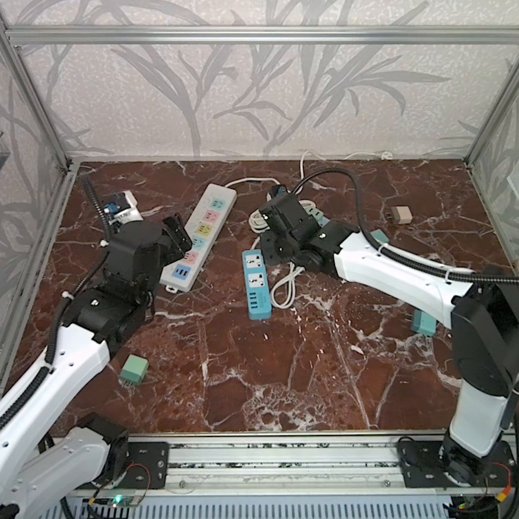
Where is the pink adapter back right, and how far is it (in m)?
(402, 215), 1.091 m
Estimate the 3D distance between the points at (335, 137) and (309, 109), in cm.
12.9
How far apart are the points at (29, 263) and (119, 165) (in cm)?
35.9
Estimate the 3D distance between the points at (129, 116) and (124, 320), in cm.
75.5
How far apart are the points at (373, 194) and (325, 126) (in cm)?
23.2
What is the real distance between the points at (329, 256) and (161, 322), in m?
0.481
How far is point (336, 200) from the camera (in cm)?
115.7
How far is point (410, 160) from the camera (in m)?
1.266
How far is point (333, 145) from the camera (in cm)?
126.2
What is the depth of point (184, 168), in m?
1.237
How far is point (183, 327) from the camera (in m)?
0.926
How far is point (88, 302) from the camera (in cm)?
55.8
